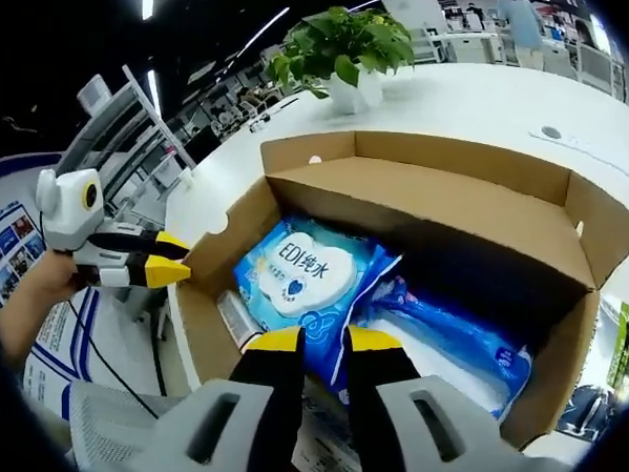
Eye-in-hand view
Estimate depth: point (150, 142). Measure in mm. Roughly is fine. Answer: 1655
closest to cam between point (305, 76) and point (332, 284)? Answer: point (332, 284)
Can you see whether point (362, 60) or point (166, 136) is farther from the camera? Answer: point (166, 136)
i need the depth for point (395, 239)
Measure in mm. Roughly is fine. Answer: 135
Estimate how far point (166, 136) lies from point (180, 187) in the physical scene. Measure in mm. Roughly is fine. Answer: 866
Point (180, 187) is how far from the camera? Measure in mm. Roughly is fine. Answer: 1136
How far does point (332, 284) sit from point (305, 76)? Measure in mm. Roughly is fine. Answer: 500
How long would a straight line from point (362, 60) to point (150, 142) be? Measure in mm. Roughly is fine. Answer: 2290
